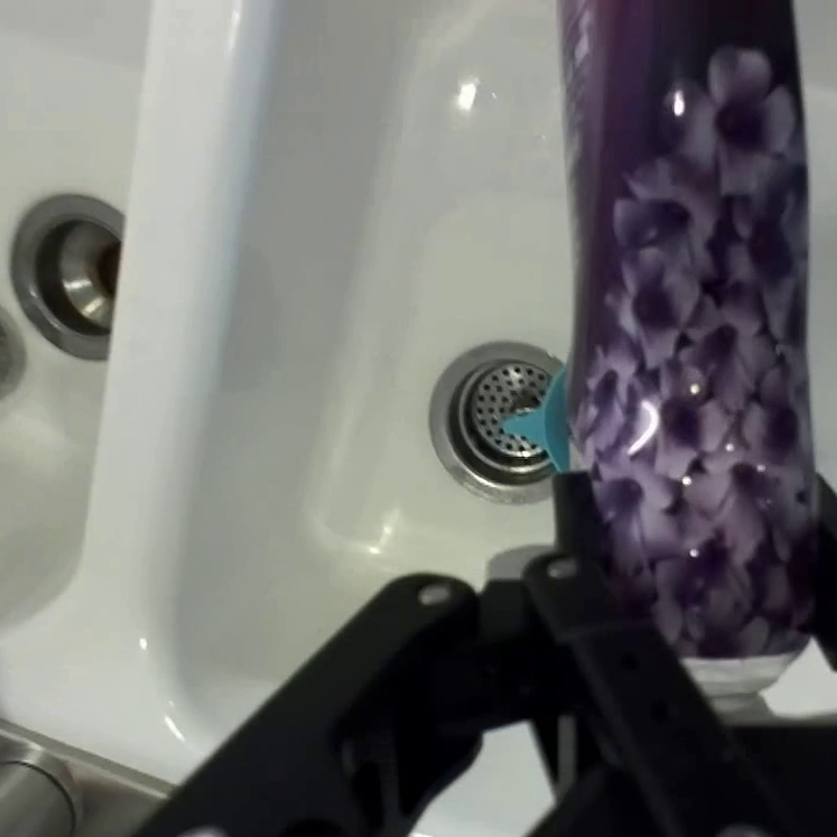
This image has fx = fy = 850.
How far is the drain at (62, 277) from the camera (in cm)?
58.7
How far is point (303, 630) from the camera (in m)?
0.518
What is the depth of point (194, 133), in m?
0.381
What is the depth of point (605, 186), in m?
0.145
